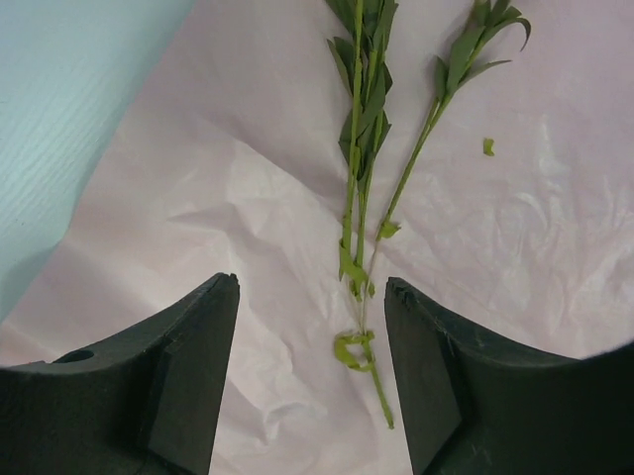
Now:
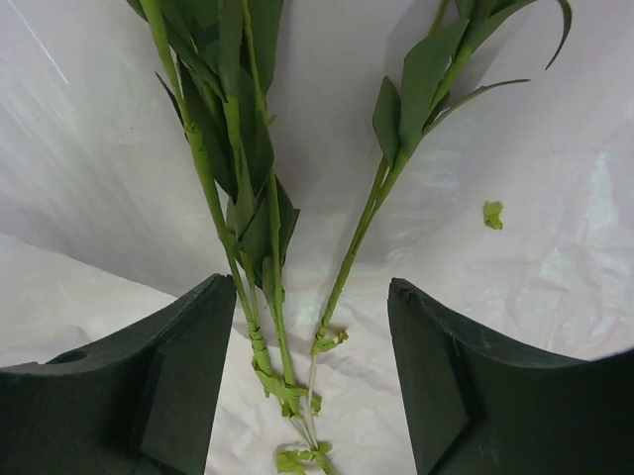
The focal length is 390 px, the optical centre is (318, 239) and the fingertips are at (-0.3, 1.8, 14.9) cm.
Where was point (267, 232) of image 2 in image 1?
[374, 137]
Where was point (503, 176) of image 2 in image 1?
[494, 123]
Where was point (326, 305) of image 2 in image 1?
[389, 204]
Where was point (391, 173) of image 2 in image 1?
[440, 108]
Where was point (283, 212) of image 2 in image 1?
[381, 128]
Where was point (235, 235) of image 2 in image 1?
[352, 139]
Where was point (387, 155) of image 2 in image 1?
[439, 97]
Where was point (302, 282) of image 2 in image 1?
[378, 185]
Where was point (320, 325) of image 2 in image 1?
[384, 220]
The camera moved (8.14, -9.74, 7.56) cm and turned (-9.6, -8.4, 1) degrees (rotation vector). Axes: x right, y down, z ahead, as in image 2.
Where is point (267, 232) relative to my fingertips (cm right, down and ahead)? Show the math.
Match in image 1: (374, 137)
Lens distortion: small
Corrected for the turn = (374, 137) rotated by (9.6, 8.4, -1) degrees = (437, 57)
Parallax in y = 57 - 232 = -175 px
Pixels from centre = 57 - 239 = -182 px
Depth = (focal length × move down - pixels from centre × move ahead) / parallax = (390 × (-9.74) - (-182) × 7.56) / (-175) = (-3798.6 - (-1375.92)) / (-175) = -2422.68 / (-175) = 13.8 cm
Right of the camera = (x - centre x) × depth / focal length = (267 - 318) × 13.8 / 390 = -1.8 cm
Down from the camera = (y - centre y) × depth / focal length = (232 - 239) × 13.8 / 390 = -0.2 cm
From the fingertips = (right, down, depth) - fingertips = (-1.8, -0.2, 13.8) - (-0.3, 1.8, 14.9) = (-1.5, -2.0, -1.1) cm
Between the fingers? no
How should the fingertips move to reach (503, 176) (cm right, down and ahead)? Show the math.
Match in image 1: (494, 123)
Lens distortion: small
Corrected for the turn = (494, 123) rotated by (9.6, 8.4, -1) degrees = (582, 29)
Parallax in y = 29 - 176 = -147 px
Pixels from centre = 29 - 239 = -210 px
Depth = (focal length × move down - pixels from centre × move ahead) / parallax = (390 × (-9.74) - (-210) × 7.56) / (-147) = (-3798.6 - (-1587.6)) / (-147) = -2211 / (-147) = 15.0 cm
Right of the camera = (x - centre x) × depth / focal length = (503 - 318) × 15.0 / 390 = 7.1 cm
Down from the camera = (y - centre y) × depth / focal length = (176 - 239) × 15.0 / 390 = -2.4 cm
From the fingertips = (right, down, depth) - fingertips = (7.1, -2.4, 15.0) - (-0.3, 1.8, 14.9) = (7.4, -4.2, 0.1) cm
Between the fingers? no
